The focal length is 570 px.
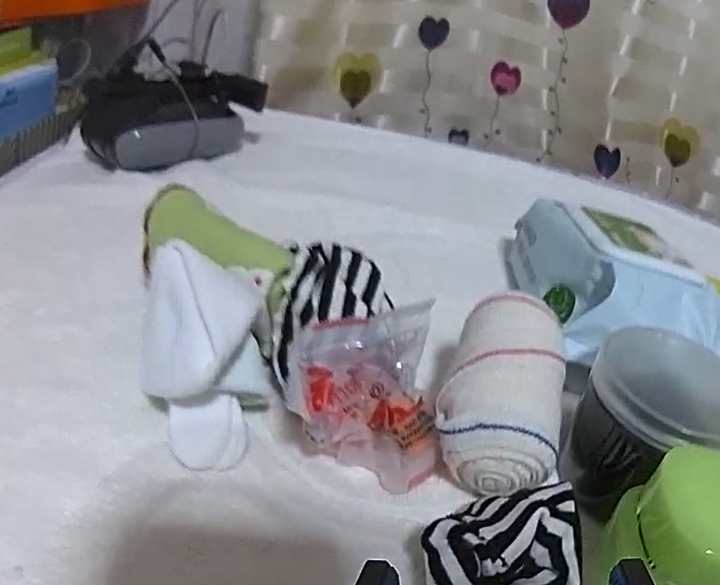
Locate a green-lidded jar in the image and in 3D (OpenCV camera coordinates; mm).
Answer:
(713, 539), at (96, 65, 122)

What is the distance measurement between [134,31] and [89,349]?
0.718m

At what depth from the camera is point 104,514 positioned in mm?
178

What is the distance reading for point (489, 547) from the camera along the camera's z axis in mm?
146

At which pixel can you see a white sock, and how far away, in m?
(192,367), 0.191 m

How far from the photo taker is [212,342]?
191 millimetres

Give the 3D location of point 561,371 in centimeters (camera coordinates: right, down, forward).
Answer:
(7.8, 3.0, 20.8)

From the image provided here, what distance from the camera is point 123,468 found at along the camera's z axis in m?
0.197

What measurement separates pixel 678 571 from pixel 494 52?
0.713 meters

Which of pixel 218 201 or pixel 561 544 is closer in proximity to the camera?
pixel 561 544

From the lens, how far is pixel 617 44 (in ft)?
2.113

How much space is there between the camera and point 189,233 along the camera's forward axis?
26.3 centimetres

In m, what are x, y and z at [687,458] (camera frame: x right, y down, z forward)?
(0.100, 0.049, 0.147)

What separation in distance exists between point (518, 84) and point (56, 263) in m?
0.633

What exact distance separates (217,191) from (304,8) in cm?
33.9

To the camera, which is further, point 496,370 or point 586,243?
point 586,243

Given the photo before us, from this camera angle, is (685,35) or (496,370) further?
(685,35)

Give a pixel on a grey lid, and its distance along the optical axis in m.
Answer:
(653, 420), 0.167 m

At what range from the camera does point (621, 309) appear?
0.762ft

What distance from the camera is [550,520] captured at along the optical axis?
157 millimetres

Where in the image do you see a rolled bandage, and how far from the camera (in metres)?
[502,392], 0.192 metres
